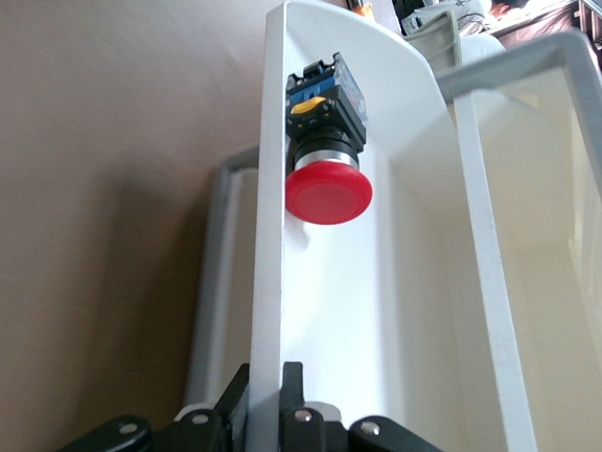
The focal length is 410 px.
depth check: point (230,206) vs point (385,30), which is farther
point (230,206)
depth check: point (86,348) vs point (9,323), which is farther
point (86,348)
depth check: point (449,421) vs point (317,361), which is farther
point (449,421)
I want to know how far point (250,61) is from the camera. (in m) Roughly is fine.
0.47 m
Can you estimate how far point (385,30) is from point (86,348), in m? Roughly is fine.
0.26 m
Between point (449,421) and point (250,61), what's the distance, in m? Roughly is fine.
0.41 m
